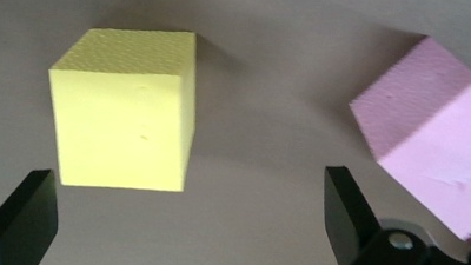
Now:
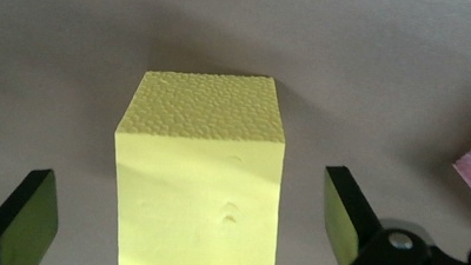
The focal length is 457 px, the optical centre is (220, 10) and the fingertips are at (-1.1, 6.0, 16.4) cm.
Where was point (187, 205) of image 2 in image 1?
[109, 126]
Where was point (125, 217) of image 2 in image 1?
[62, 137]
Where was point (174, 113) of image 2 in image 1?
[101, 57]
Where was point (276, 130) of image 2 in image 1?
[177, 67]
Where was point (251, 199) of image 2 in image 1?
[157, 121]
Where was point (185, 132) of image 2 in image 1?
[105, 69]
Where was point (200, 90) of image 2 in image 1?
[130, 41]
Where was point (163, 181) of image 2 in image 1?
[88, 107]
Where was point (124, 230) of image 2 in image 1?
[62, 148]
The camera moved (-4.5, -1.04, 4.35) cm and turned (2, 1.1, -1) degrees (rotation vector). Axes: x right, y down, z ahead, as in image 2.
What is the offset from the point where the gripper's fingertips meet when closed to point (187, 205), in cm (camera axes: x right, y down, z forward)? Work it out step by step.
Match in image 1: (109, 126)
Lens distortion: small
Corrected for the turn = (109, 126) rotated by (-2, -1.1, 1) degrees = (96, 142)
Disparity in x = 96 - 187 = -91 px
Pixels from centre = 96 - 220 = -124 px
Depth = (focal length · move right - pixels from centre · move ahead) / disparity = (457 · (-4.5) - (-124) · 4.35) / (-91) = (-2056.5 - (-539.4)) / (-91) = -1517.1 / (-91) = 16.7 cm
Right of the camera = (x - centre x) · depth / focal length = (187 - 220) · 16.7 / 457 = -1.2 cm
Down from the camera = (y - centre y) · depth / focal length = (205 - 10) · 16.7 / 457 = 7.1 cm
Offset = (right, down, depth) - fingertips = (-1.2, 7.1, 16.7) - (-1.1, 6.0, 16.4) = (-0.1, 1.1, 0.3) cm
Between the fingers? maybe
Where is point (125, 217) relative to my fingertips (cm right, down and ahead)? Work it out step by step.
Match in image 1: (62, 137)
Lens distortion: small
Corrected for the turn = (62, 137) rotated by (-2, -1.1, 1) degrees = (48, 152)
Disparity in x = 48 - 125 = -77 px
Pixels from centre = 48 - 220 = -172 px
Depth = (focal length · move right - pixels from centre · move ahead) / disparity = (457 · (-4.5) - (-172) · 4.35) / (-77) = (-2056.5 - (-748.2)) / (-77) = -1308.3 / (-77) = 17.0 cm
Right of the camera = (x - centre x) · depth / focal length = (125 - 220) · 17.0 / 457 = -3.5 cm
Down from the camera = (y - centre y) · depth / focal length = (217 - 10) · 17.0 / 457 = 7.7 cm
Offset = (right, down, depth) - fingertips = (-3.5, 7.7, 17.0) - (-1.1, 6.0, 16.4) = (-2.4, 1.7, 0.6) cm
Between the fingers? no
